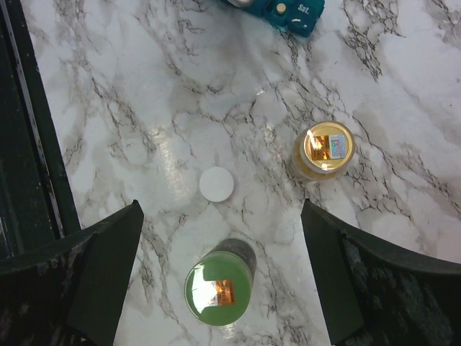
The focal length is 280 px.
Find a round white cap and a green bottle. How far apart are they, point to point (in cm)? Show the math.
Round white cap: pixel (217, 180), depth ≈ 30.8 cm
Green bottle: pixel (218, 285), depth ≈ 20.5 cm
Gap in the image plane ≈ 7.4 cm
Depth gap = 30.8 - 20.5 = 10.3 cm
Straight-line distance = √(gap in the image plane² + depth gap²) = √(7.4² + 10.3²) = 12.7 cm
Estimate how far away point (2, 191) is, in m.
0.352
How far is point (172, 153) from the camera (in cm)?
32.8
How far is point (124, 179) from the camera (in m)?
0.333
